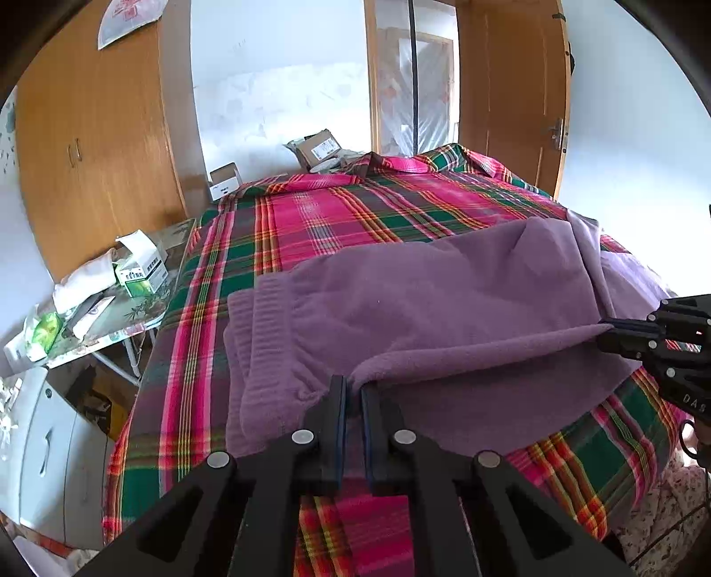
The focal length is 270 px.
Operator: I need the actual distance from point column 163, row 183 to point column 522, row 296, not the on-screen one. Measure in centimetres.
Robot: 106.2 cm.
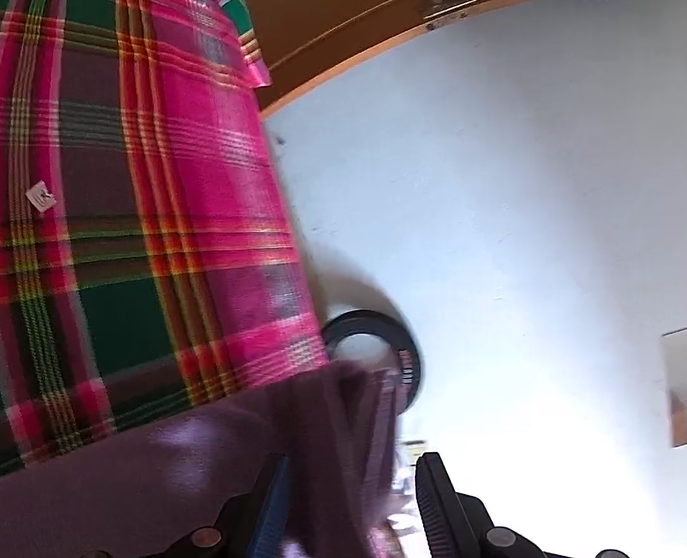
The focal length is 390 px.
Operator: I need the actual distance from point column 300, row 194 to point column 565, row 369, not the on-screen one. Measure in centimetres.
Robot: 109.9 cm.
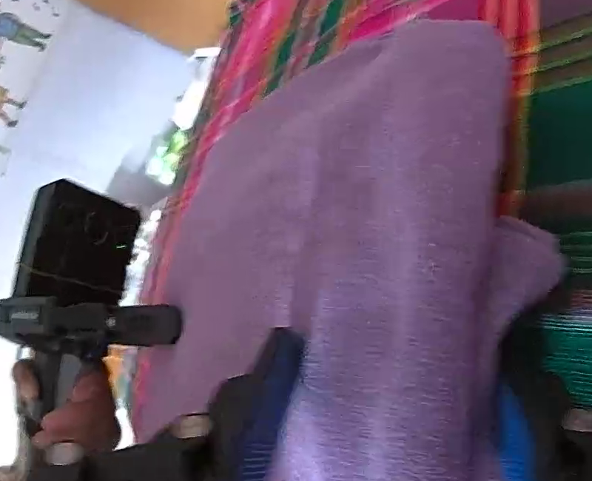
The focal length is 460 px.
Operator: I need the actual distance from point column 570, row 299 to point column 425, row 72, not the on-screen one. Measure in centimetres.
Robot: 7.2 cm.
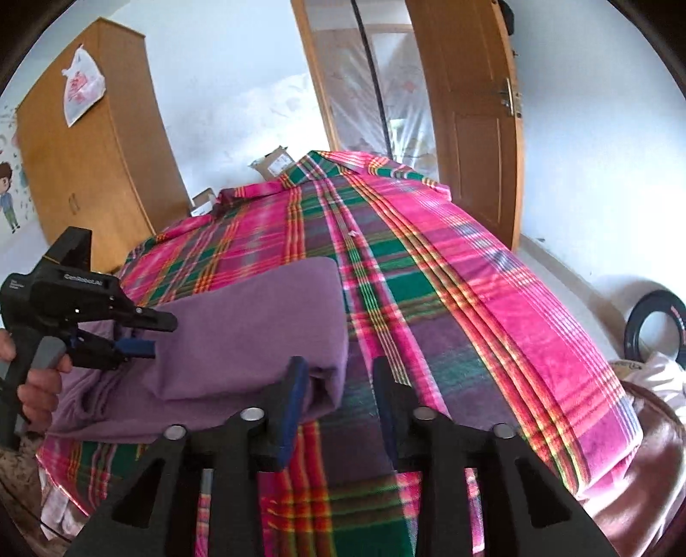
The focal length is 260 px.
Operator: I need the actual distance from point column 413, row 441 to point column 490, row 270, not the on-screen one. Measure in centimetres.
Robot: 20.8 cm.
